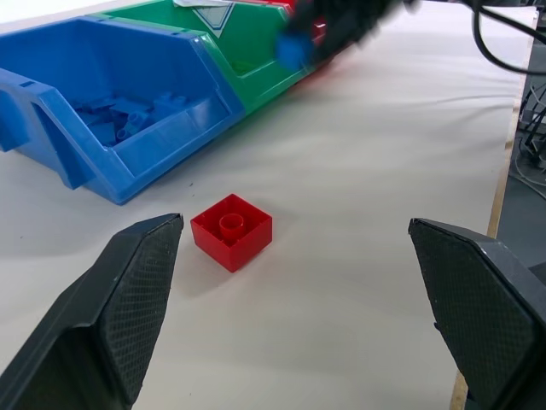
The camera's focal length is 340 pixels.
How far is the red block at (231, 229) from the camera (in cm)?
18.5
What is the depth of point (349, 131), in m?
0.289
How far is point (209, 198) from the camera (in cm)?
22.8
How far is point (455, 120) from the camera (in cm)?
30.4
